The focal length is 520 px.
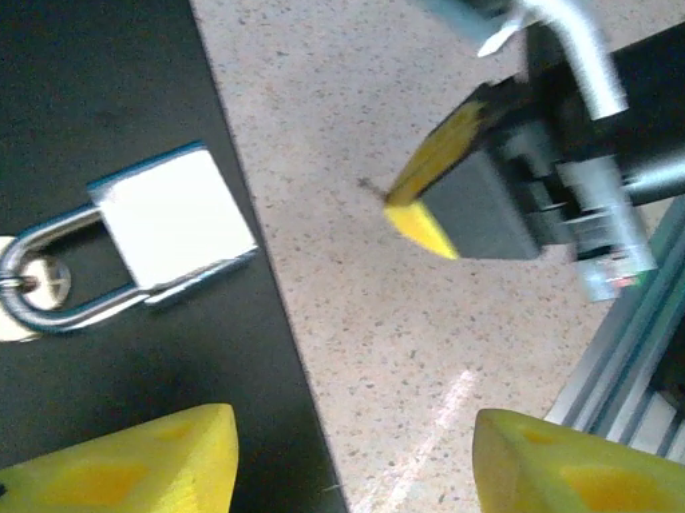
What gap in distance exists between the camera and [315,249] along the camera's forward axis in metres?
0.318

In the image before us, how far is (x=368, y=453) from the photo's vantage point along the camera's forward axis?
0.998ft

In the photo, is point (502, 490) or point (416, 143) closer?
point (502, 490)

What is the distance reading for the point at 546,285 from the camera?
36.2 centimetres

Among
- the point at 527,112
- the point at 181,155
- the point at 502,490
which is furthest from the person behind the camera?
the point at 527,112

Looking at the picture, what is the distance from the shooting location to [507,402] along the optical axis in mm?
336

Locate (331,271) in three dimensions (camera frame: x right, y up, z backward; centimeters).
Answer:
(-0.7, -0.9, -31.9)

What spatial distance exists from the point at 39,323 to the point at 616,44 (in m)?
0.477

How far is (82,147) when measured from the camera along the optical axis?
122mm

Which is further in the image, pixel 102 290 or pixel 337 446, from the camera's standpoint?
pixel 337 446

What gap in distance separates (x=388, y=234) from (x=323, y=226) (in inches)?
1.72

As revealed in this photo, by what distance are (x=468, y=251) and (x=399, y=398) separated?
0.133 metres

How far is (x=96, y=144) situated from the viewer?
12.3 centimetres

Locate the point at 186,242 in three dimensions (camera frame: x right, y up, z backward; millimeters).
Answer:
(-33, 3, -111)

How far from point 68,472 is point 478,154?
0.509ft

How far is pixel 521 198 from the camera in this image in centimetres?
19.4

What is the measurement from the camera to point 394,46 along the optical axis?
36.4 cm

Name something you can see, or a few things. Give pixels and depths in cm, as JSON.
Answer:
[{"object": "padlock", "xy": [174, 225], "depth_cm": 11.1}]
